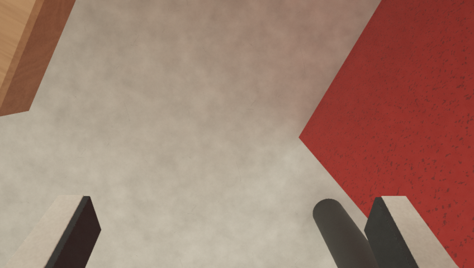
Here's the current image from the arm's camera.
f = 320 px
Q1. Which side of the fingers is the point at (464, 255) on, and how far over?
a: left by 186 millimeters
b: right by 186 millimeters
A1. b: right by 186 millimeters

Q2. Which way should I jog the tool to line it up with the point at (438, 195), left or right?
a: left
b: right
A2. b: right

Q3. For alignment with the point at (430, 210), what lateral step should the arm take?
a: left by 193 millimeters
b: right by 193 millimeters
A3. b: right by 193 millimeters

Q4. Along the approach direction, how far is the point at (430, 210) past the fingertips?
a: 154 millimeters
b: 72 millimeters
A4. a: 154 millimeters

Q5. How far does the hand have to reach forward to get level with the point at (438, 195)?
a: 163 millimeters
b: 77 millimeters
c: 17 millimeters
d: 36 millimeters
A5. a: 163 millimeters

